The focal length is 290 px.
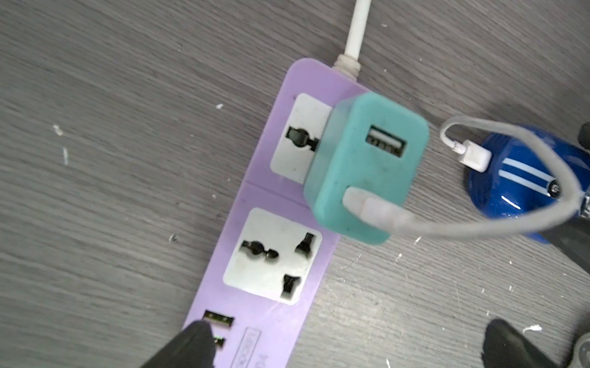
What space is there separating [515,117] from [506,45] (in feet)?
0.135

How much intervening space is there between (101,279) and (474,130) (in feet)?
0.686

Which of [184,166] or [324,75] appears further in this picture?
[184,166]

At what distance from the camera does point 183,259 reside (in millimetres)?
158

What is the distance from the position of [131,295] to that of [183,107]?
3.50 inches

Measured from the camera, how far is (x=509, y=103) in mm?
159

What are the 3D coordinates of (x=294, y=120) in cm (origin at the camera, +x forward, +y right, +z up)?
(12.1, 0.0, 2.4)

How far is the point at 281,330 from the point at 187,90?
0.367 feet

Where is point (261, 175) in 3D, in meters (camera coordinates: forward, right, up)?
(0.123, -0.013, 0.003)

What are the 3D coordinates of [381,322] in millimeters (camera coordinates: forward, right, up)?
(172, 53, -78)

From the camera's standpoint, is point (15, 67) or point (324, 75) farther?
point (15, 67)

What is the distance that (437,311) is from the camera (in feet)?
0.573

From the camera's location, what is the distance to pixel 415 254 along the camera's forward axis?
0.551ft

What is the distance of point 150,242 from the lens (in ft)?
0.511

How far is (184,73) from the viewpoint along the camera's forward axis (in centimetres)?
14.5

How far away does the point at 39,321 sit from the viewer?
157 mm

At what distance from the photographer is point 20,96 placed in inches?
5.61

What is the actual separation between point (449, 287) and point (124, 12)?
217mm

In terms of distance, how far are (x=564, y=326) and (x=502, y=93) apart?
6.52 inches

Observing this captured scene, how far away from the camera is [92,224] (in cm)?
15.2

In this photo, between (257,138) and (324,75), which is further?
(257,138)
